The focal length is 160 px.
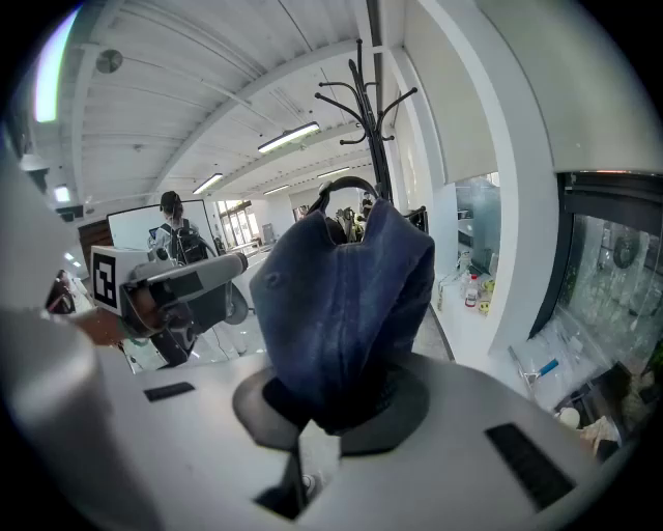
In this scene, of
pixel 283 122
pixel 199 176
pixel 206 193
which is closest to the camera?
pixel 283 122

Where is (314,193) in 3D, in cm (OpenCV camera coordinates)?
(-53.5, -202.3, 444.8)

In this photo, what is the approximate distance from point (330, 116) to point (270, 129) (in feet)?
3.67

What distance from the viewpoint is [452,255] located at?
119.3cm

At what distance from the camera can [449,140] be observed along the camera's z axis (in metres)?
0.77

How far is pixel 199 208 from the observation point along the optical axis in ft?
5.42

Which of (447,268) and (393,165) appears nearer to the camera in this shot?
(447,268)

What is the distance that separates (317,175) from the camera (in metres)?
4.25

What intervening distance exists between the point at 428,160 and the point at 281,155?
3313 mm

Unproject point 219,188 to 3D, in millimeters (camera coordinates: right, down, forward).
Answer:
(-3374, -2167, 3810)

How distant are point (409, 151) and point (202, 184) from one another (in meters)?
4.40

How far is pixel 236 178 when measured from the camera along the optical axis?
3.64 m

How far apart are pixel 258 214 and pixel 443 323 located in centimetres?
528.6

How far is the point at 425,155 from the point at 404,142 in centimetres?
138.0

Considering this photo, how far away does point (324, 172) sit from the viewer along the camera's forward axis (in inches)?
166.85

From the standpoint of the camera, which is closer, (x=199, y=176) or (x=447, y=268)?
(x=447, y=268)

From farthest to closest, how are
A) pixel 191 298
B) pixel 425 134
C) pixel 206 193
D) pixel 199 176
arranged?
pixel 206 193, pixel 199 176, pixel 425 134, pixel 191 298

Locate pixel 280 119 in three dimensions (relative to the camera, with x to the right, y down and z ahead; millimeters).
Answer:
(-877, -2377, 2024)

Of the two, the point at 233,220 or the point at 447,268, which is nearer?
the point at 447,268

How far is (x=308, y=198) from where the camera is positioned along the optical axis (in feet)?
14.83

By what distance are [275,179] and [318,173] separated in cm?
135.1

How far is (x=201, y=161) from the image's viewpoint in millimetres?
2372

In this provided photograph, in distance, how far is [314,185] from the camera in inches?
172.47
